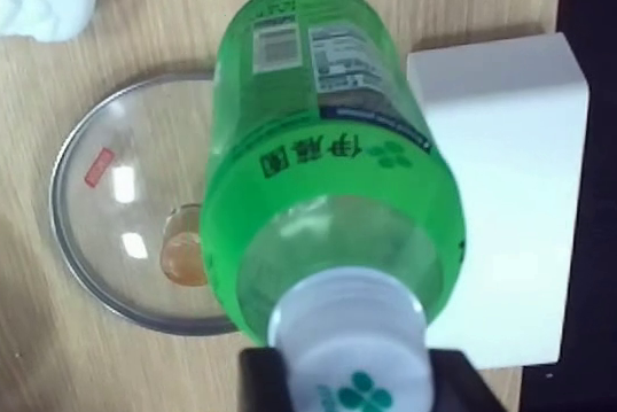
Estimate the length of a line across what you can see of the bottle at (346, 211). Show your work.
True size ≈ 6.1 cm
Opposite edges: (208, 274), (447, 166)
Apparent size = sqrt((447 - 208)^2 + (274 - 166)^2) = 262 px
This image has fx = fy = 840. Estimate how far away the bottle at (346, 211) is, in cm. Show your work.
Depth = focal length * true size / apparent size = 840 * 6.1 / 262 = 19.6 cm
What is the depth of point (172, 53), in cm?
44.8
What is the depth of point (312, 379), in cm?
16.1
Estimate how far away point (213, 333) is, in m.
0.534
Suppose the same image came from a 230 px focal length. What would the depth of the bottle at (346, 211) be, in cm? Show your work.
Depth = focal length * true size / apparent size = 230 * 6.1 / 262 = 5.4 cm
